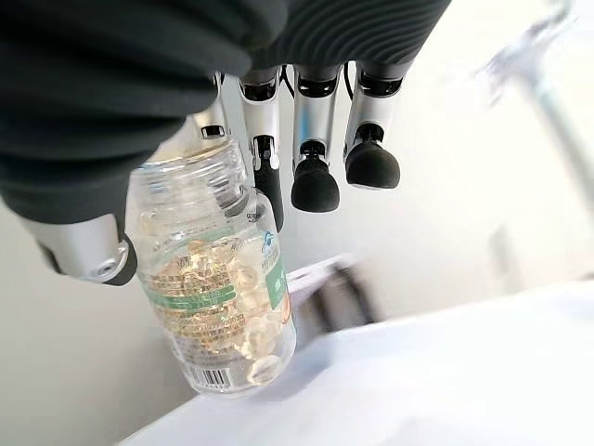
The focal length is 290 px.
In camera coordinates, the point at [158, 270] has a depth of 0.08 m.
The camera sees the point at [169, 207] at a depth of 0.08 m.
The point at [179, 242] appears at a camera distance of 0.08 m.
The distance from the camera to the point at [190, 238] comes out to 0.08 m.
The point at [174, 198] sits 0.08 m from the camera.
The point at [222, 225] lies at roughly 0.08 m from the camera.
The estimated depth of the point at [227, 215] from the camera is 0.08 m.
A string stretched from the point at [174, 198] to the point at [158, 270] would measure 0.02 m.
